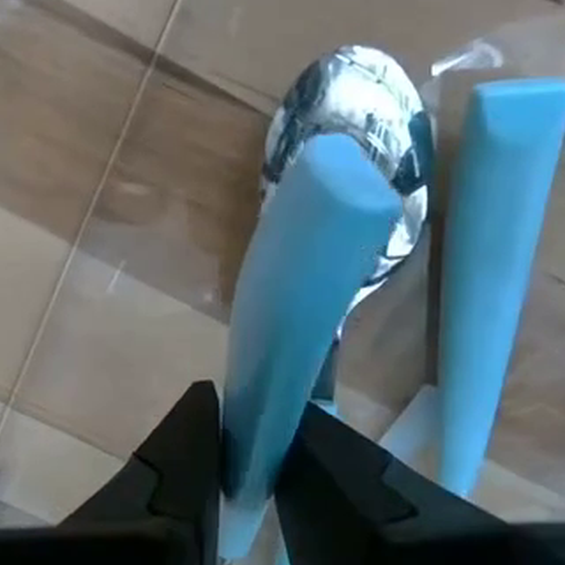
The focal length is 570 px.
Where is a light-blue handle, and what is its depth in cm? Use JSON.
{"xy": [518, 113], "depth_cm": 9.4}
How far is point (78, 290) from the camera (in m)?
0.13
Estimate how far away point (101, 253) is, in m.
0.13
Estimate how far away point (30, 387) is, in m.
0.15
